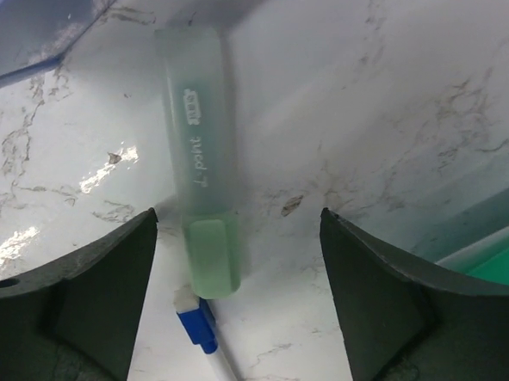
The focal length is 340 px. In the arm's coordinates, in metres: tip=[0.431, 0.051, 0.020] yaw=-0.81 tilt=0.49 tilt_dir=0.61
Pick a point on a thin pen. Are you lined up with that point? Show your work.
Thin pen: pixel (195, 325)
Going straight down, the gripper lands at: (236, 216)
Gap right in the picture ≈ -0.021 m
Gap up in the picture ≈ -0.057 m
Picture right, in the arm's axes = (cos(yaw), sin(yaw)) = (cos(-0.81), sin(-0.81)) = (0.689, -0.724)
Picture up, in the arm's axes = (-sin(yaw), cos(yaw)) = (0.724, 0.689)
Move = gap right × picture right + gap up × picture up = -0.021 × (0.689, -0.724) + (-0.057) × (0.724, 0.689) = (-0.056, -0.024) m
New position = tip + move = (0.431, 0.051) + (-0.056, -0.024) = (0.375, 0.027) m
Length of the move = √((-0.056)² + (-0.024)²) = 0.061 m
Lined up (within 0.02 m)? 0.061 ≥ 0.02, so no
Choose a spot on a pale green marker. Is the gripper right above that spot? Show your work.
Pale green marker: pixel (201, 192)
Going straight down, the gripper lands at: (236, 216)
Gap right in the picture ≈ -0.015 m
Gap up in the picture ≈ 0.014 m
Picture right, in the arm's axes = (cos(yaw), sin(yaw)) = (cos(-0.81), sin(-0.81)) = (0.689, -0.724)
Picture up, in the arm's axes = (-sin(yaw), cos(yaw)) = (0.724, 0.689)
Move = gap right × picture right + gap up × picture up = -0.015 × (0.689, -0.724) + 0.014 × (0.724, 0.689) = (0.000, 0.021) m
New position = tip + move = (0.431, 0.051) + (0.000, 0.021) = (0.431, 0.072) m
Length of the move = √(0.000² + 0.021²) = 0.021 m
Lined up (within 0.02 m)? 0.021 ≥ 0.02, so no
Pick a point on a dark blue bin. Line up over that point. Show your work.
Dark blue bin: pixel (35, 20)
Going straight down, the gripper lands at: (236, 216)
Gap right in the picture ≈ -0.048 m
Gap up in the picture ≈ 0.079 m
Picture right, in the arm's axes = (cos(yaw), sin(yaw)) = (cos(-0.81), sin(-0.81)) = (0.689, -0.724)
Picture up, in the arm's axes = (-sin(yaw), cos(yaw)) = (0.724, 0.689)
Move = gap right × picture right + gap up × picture up = -0.048 × (0.689, -0.724) + 0.079 × (0.724, 0.689) = (0.024, 0.089) m
New position = tip + move = (0.431, 0.051) + (0.024, 0.089) = (0.455, 0.140) m
Length of the move = √(0.024² + 0.089²) = 0.092 m
Lined up before moving (within 0.02 m)? 0.092 ≥ 0.02, so no
